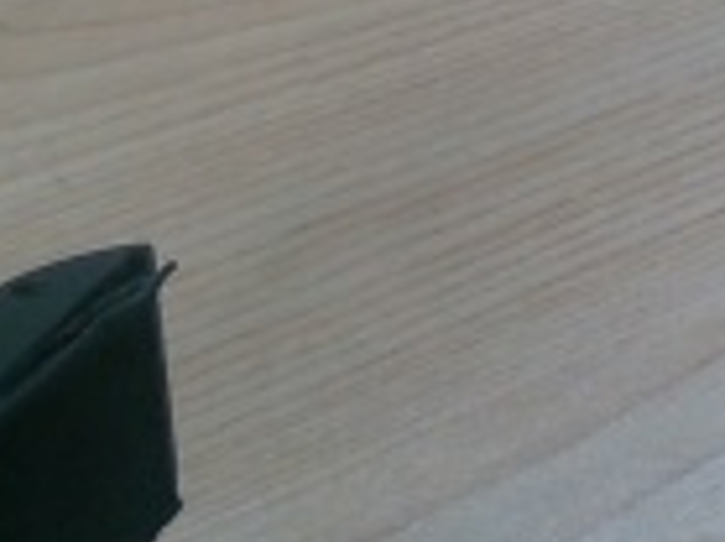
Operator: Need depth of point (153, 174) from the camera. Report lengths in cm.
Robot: 16.8 cm.
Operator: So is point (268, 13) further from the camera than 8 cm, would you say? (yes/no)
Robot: Yes.
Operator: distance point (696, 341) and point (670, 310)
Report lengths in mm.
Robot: 5 mm.
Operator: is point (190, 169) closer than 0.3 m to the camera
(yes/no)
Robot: Yes.
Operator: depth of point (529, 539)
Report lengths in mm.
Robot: 131 mm.
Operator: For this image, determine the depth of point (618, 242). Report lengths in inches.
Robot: 5.8 in.
